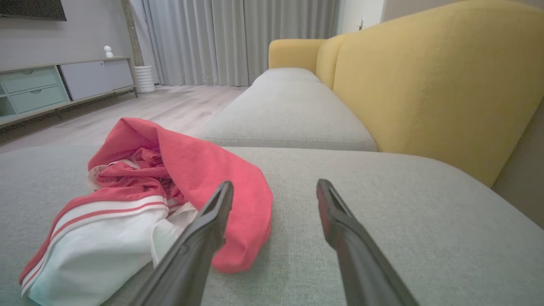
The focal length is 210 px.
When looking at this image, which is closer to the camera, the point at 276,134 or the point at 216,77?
the point at 276,134

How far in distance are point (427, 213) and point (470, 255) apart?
2.61 inches

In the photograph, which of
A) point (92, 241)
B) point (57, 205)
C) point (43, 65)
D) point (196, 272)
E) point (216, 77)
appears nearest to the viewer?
point (196, 272)

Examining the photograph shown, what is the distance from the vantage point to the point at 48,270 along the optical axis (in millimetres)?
155

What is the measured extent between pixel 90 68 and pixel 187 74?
5.879 ft

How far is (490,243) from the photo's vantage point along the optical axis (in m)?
0.228

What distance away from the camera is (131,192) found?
20.2 cm

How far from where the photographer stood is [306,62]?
8.595 ft

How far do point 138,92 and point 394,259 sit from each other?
376.3 cm

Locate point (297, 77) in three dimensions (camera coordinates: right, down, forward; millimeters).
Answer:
(197, -734, 1660)

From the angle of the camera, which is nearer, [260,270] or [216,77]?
[260,270]

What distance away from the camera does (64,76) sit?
1.840 meters

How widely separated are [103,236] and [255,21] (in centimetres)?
391.7

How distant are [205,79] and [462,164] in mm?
3974

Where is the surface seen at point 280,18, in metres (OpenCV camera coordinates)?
(0.120, -2.369, 3.220)

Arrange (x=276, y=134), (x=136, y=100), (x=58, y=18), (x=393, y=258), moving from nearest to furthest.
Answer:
1. (x=393, y=258)
2. (x=276, y=134)
3. (x=58, y=18)
4. (x=136, y=100)

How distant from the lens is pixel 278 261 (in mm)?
207

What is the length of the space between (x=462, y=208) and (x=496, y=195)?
0.398 ft

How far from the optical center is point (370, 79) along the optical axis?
785mm

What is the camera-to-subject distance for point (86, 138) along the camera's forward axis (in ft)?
5.061

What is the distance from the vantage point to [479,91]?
1.493 feet

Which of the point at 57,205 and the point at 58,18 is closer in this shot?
the point at 57,205

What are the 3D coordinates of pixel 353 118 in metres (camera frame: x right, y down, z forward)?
(0.292, -0.187, 0.752)
